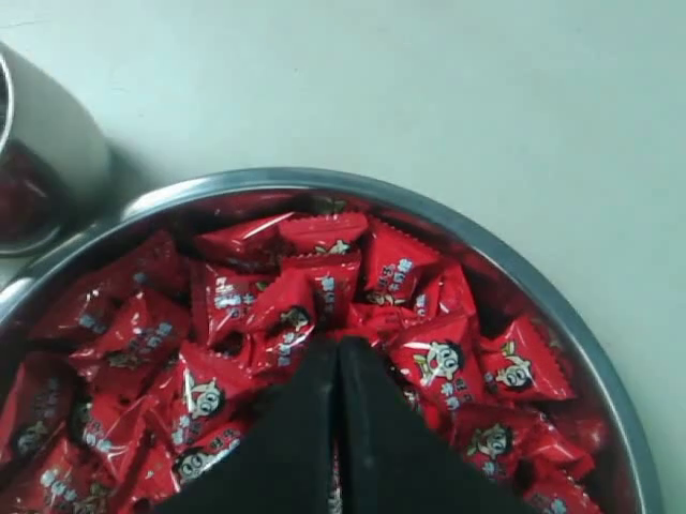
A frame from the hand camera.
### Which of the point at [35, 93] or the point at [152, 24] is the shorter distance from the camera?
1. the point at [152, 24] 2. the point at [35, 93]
2

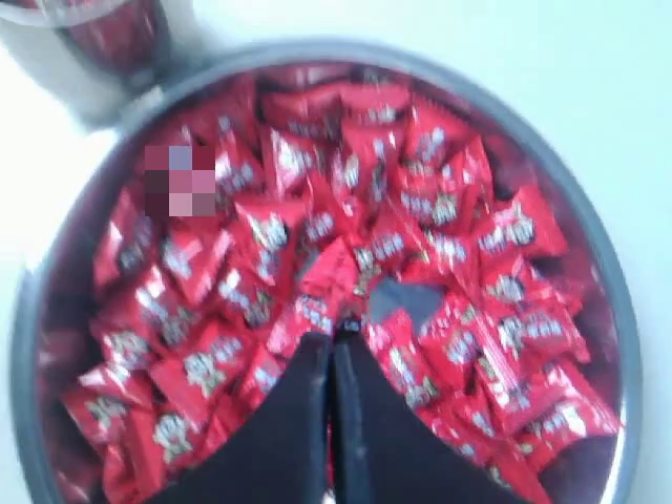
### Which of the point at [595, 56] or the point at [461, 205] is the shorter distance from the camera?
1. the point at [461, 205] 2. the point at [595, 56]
1

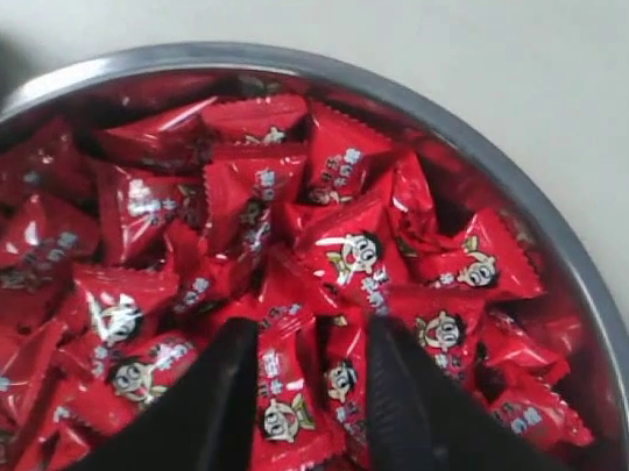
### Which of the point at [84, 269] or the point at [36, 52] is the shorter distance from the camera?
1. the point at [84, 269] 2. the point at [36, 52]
1

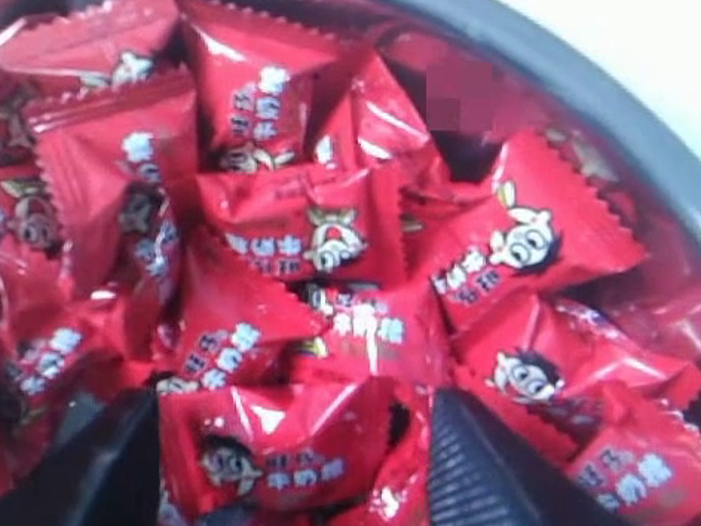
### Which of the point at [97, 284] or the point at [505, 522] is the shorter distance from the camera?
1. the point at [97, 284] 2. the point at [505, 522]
2

